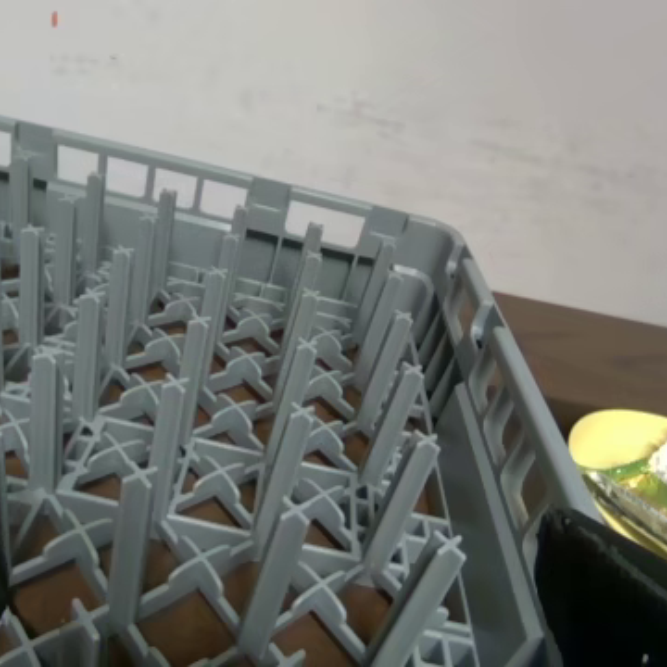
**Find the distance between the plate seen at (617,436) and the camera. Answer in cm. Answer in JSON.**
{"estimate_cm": 41.6}

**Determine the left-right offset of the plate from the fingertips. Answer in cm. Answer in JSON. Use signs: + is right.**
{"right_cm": 24.7}

